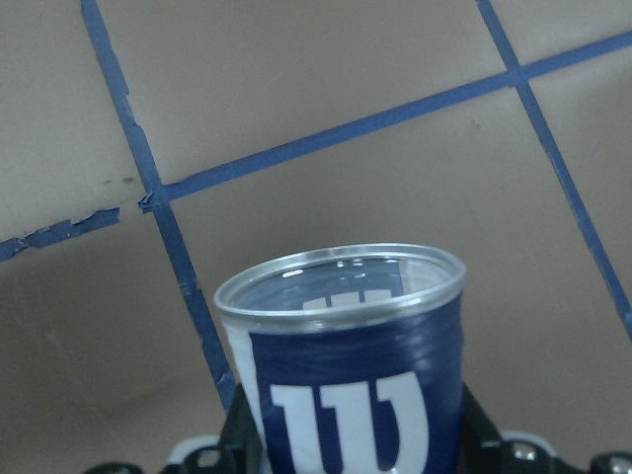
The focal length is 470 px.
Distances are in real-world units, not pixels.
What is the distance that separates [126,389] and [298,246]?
116 mm

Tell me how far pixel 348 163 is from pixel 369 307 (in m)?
0.171

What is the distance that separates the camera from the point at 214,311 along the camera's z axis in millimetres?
253

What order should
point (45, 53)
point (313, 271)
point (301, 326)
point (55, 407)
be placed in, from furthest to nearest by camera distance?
point (45, 53), point (55, 407), point (313, 271), point (301, 326)

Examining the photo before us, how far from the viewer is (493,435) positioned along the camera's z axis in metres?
0.120

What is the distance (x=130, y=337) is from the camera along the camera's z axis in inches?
9.64

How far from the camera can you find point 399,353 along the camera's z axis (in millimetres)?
121

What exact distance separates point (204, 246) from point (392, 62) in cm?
16.3

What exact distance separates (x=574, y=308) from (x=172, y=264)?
0.782ft

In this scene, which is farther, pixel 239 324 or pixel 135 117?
pixel 135 117

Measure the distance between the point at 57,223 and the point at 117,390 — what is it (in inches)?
3.68

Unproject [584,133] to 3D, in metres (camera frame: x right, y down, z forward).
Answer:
(0.176, -0.068, 0.304)

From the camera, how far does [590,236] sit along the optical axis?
292 mm

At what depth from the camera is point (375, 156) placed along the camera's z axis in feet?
0.923

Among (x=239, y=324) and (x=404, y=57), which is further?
(x=404, y=57)

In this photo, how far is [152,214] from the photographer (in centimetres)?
25.7

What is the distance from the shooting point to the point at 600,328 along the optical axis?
0.930 ft

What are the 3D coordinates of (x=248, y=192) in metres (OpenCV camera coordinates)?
(-0.038, -0.025, 0.267)

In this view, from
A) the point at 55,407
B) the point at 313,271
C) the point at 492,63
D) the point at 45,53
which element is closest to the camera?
the point at 313,271

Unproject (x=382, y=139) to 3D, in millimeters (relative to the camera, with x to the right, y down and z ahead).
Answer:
(40, -59, 284)

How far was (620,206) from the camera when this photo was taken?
0.980 ft

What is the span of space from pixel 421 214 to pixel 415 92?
0.255 feet

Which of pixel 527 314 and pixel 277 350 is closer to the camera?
pixel 277 350
